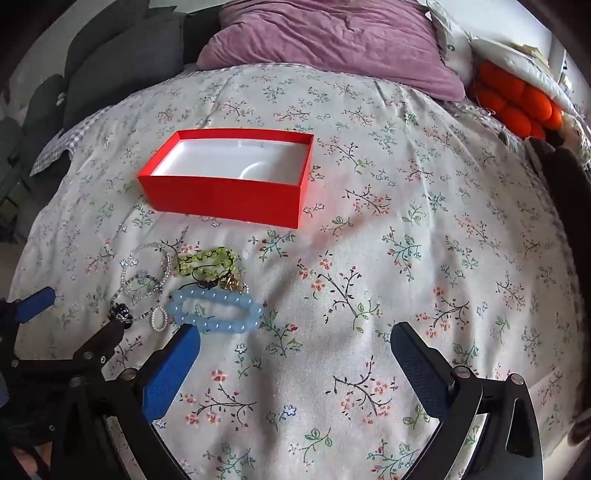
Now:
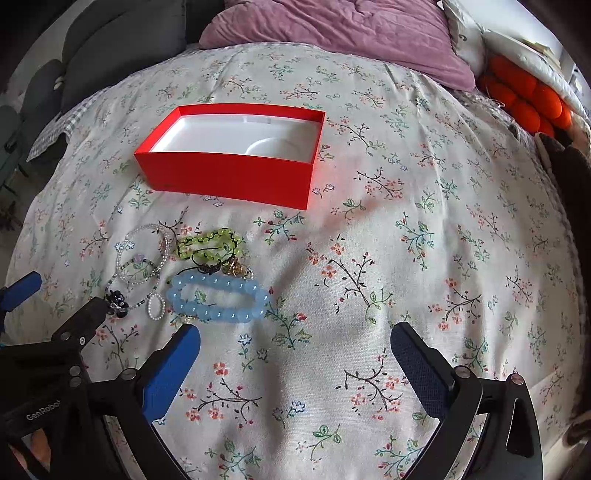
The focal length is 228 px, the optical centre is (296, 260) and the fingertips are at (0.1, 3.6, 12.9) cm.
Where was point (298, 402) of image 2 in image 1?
[289, 406]
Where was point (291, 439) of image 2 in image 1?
[284, 441]
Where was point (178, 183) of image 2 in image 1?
[179, 205]
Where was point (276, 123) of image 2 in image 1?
[269, 146]
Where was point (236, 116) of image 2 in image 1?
[231, 141]
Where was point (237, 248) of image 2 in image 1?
[233, 265]
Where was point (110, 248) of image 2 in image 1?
[115, 264]
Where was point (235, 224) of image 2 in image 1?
[232, 243]
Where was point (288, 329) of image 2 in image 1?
[281, 339]
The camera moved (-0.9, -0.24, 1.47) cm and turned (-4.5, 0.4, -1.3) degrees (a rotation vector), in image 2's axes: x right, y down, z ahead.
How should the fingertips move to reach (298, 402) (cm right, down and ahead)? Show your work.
Same point in image 1: (289, 406)
Lens distortion: too large to triangulate
Depth ≈ 13.3 cm
Right of the camera ≈ 0.1 cm
Down from the camera ≈ 9.7 cm
Offset = (right, down, depth) - fingertips = (0.1, 9.7, 13.3) - (0.1, 3.6, 12.9) = (0.0, 6.1, 0.4) cm
Between the fingers? no
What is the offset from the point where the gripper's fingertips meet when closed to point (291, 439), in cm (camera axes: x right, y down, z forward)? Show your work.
Same point in image 1: (284, 441)
Lens distortion: too large to triangulate
Depth ≈ 12.0 cm
Right of the camera ≈ -0.3 cm
Down from the camera ≈ 12.2 cm
Offset = (right, down, depth) - fingertips = (-0.3, 12.2, 12.0) - (0.1, 3.6, 12.9) = (-0.4, 8.6, -0.9) cm
Between the fingers? no
